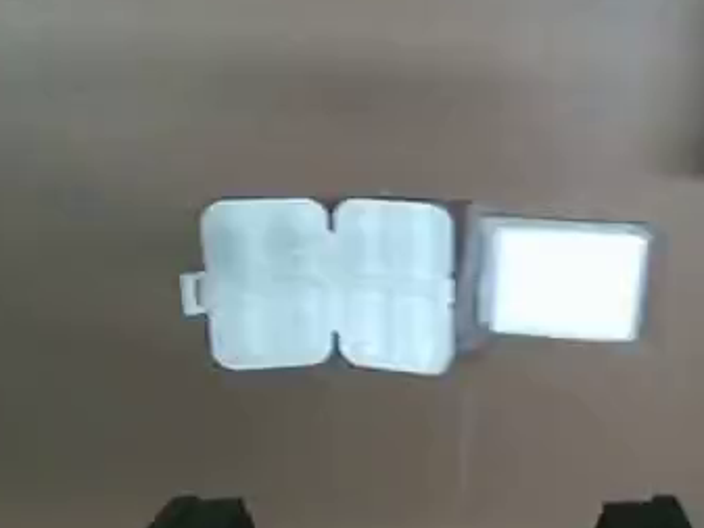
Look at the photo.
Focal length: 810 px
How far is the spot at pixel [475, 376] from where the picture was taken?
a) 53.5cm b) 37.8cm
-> a)
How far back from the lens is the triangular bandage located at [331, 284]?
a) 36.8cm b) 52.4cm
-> b)
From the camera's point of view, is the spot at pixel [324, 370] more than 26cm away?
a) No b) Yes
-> b)
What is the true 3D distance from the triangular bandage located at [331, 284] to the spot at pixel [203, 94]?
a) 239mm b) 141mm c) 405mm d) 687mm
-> b)
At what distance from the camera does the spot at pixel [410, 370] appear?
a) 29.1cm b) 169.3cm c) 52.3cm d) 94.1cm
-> c)
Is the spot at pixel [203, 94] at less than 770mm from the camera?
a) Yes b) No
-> a)
